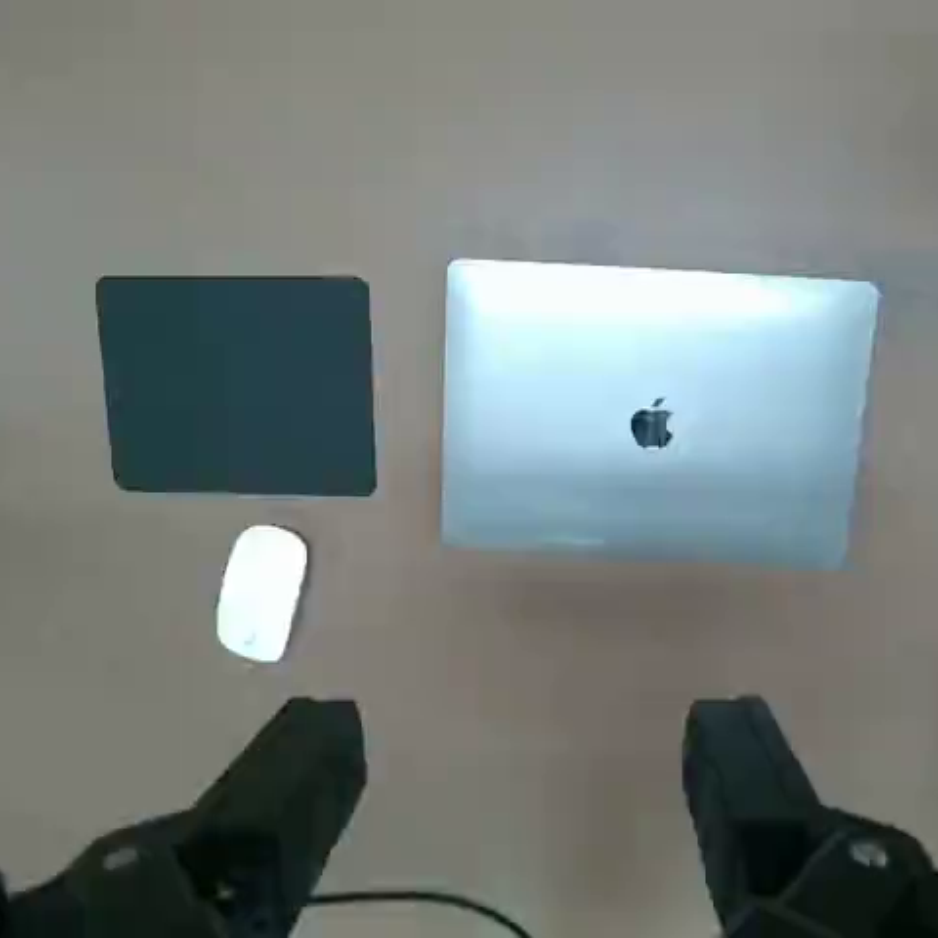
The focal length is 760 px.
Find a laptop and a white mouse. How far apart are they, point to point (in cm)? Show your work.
Laptop: pixel (657, 415), depth ~ 55.3 cm
White mouse: pixel (262, 585), depth ~ 58.2 cm
Difference in the image plane ~ 32.8 cm
Depth difference = 58.2 - 55.3 = 2.9 cm
Distance = sqrt(difference in the image plane**2 + depth difference**2) = sqrt(32.8**2 + 2.9**2) = 32.9 cm
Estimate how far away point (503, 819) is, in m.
0.627
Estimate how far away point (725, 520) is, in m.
0.566
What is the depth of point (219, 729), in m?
0.624
